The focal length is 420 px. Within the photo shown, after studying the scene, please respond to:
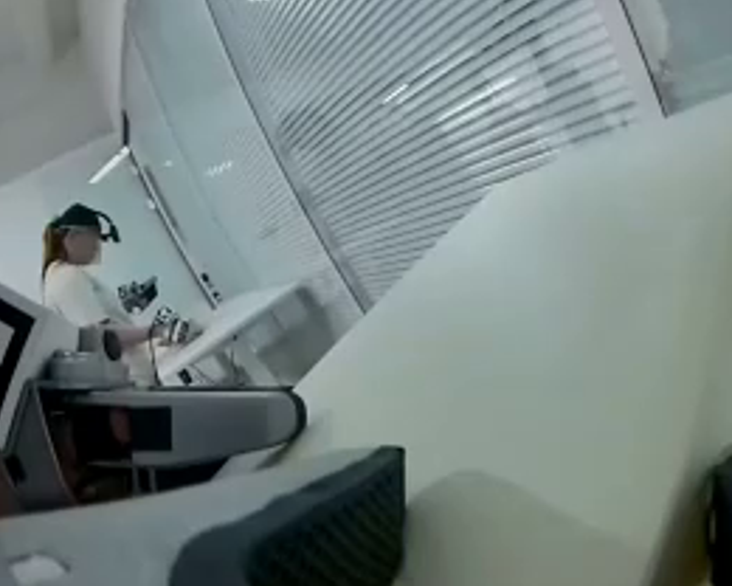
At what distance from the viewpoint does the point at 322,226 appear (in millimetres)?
1344

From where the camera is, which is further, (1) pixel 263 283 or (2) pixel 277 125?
(1) pixel 263 283

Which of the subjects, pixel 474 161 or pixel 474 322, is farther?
pixel 474 161

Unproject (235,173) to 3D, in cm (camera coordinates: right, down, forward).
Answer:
(-53.0, -45.6, 173.6)

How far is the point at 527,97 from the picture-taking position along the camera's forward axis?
1.836ft

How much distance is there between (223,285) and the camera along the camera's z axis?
3334mm

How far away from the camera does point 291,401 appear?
0.672ft

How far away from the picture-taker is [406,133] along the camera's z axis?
0.82 m

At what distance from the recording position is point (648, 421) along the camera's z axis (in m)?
0.08

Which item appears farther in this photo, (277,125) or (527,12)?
(277,125)

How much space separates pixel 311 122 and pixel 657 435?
1.13 meters

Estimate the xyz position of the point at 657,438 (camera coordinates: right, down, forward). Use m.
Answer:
(0.059, 0.033, 0.074)

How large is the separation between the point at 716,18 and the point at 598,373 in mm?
490

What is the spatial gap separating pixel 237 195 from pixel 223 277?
4.449ft

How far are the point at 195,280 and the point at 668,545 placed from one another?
14.246 feet

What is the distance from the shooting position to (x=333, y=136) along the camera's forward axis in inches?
40.64

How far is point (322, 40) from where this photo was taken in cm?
88.3

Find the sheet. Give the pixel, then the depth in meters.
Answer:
(595, 305), 0.110 meters
